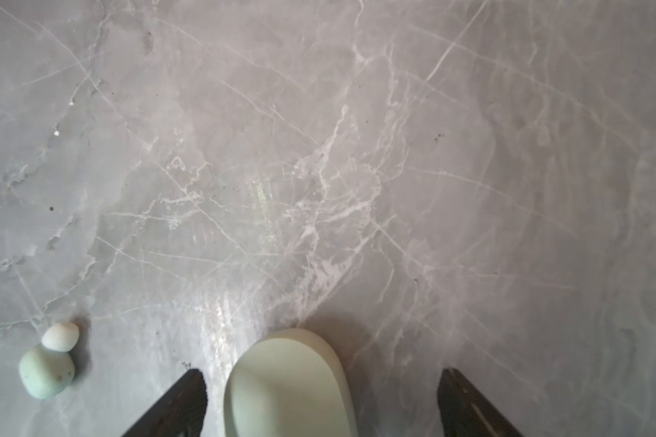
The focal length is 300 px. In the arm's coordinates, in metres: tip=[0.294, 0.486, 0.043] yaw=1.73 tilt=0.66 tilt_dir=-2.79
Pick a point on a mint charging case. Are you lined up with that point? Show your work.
Mint charging case: pixel (292, 411)
Going straight down, the gripper lands at: (318, 383)
Gap right in the picture ~ -0.007 m
Gap up in the picture ~ -0.007 m
Picture right, in the arm's axes = (cos(yaw), sin(yaw)) = (cos(1.73), sin(1.73)) = (-0.159, 0.987)
Picture up, in the arm's axes = (-sin(yaw), cos(yaw)) = (-0.987, -0.159)
Move = gap right * picture right + gap up * picture up = -0.007 * (-0.159, 0.987) + (-0.007) * (-0.987, -0.159) = (0.008, -0.006) m
New position = tip + move = (0.294, 0.486) + (0.008, -0.006) = (0.302, 0.480) m
Length of the move = sqrt(0.008**2 + (-0.006)**2) = 0.010 m
Lined up (within 0.02 m)? 0.010 < 0.02, so yes
